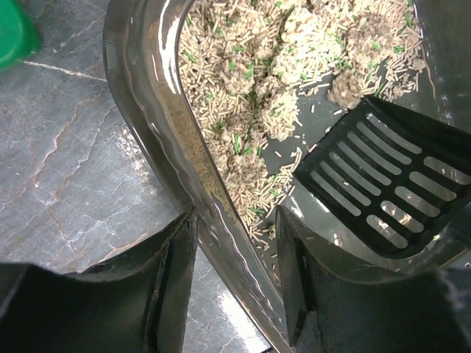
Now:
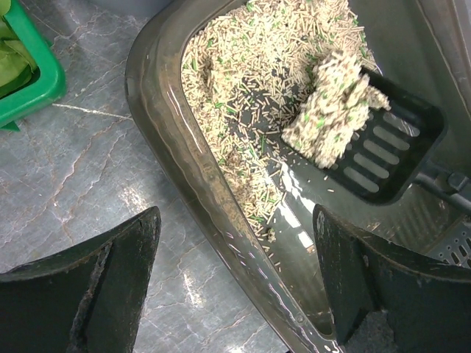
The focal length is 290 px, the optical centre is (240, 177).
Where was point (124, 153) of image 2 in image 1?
[116, 128]
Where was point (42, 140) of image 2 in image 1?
[14, 107]
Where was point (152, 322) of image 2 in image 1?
hidden
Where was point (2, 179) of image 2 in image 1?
out of view
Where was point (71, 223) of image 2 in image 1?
[56, 206]
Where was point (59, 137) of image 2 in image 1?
[35, 104]
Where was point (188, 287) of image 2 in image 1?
hidden
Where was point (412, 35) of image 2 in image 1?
out of view
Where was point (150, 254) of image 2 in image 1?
on the gripper
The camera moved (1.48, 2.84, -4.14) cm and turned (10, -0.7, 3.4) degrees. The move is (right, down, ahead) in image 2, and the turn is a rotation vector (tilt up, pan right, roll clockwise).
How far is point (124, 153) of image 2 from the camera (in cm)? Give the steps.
Match in image 1: (116, 128)
Lens distortion: small
With the camera's turn undone = (116, 128) rotated by (-10, 0.7, -3.4) degrees = (120, 186)
Parallax in y = 186 - 153 = 33 px
Pixels from centre = 186 - 177 = 9 px
Depth = (focal length * move down - pixels from centre * move ahead) / parallax = (290 * 2.84 - 9 * (-4.14)) / 33 = (823.6 - (-37.26)) / 33 = 860.86 / 33 = 26.1 cm
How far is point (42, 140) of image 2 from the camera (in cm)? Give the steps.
Match in image 1: (14, 107)
Lens distortion: small
With the camera's turn undone = (14, 107) rotated by (-10, 0.7, -3.4) degrees = (22, 172)
Parallax in y = 172 - 140 = 32 px
Pixels from centre = 172 - 177 = -5 px
Depth = (focal length * move down - pixels from centre * move ahead) / parallax = (290 * 2.84 - (-5) * (-4.14)) / 32 = (823.6 - 20.7) / 32 = 802.9 / 32 = 25.1 cm
